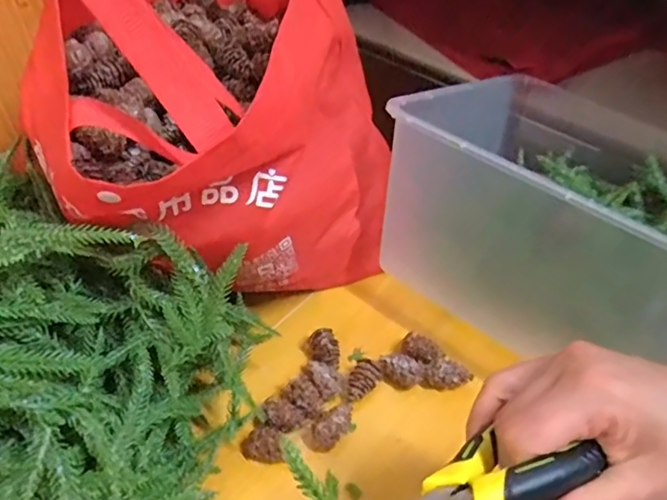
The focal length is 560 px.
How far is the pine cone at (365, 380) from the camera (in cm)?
43.3
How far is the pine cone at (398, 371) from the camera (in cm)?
44.1
